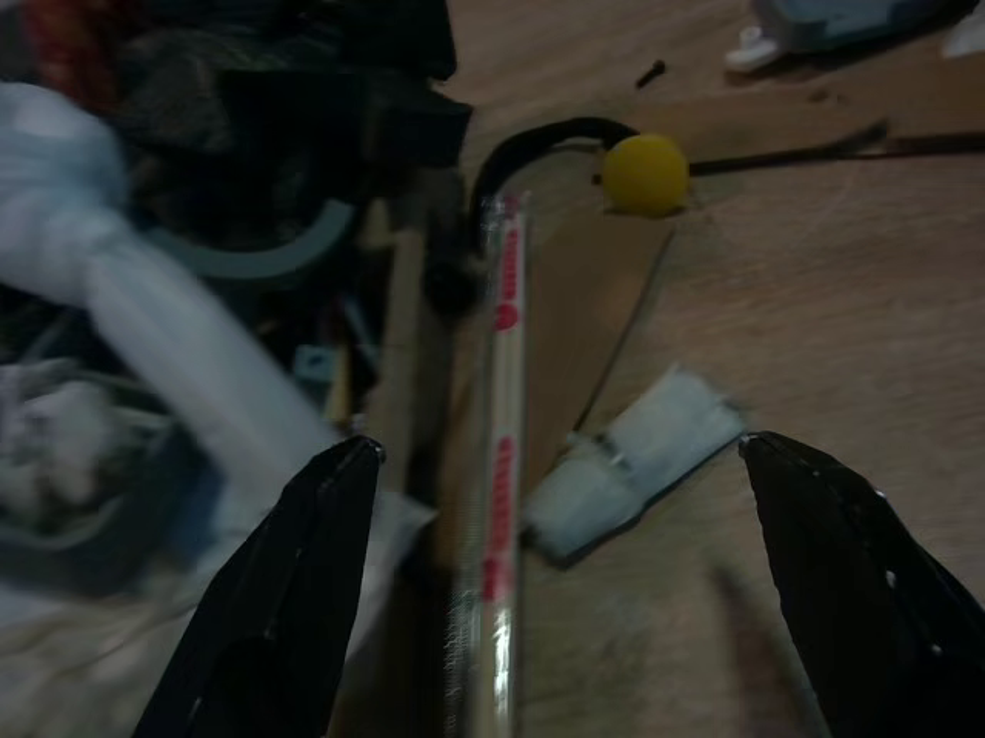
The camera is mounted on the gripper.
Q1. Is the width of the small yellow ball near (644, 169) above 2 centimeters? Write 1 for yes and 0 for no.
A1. 1

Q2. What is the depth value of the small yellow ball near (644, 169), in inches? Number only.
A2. 9.4

